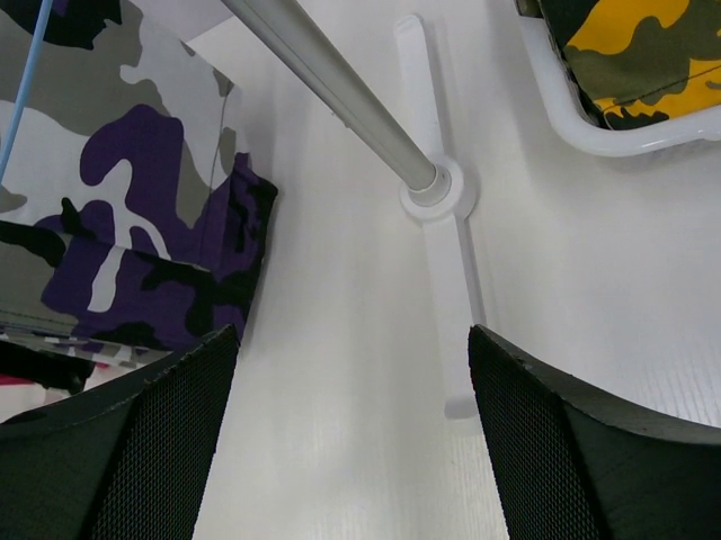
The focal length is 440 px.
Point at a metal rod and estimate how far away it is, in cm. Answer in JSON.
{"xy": [284, 27], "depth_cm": 19.2}
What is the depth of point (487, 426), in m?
0.128
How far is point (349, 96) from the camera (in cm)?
23.6
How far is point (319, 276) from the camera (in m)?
0.413
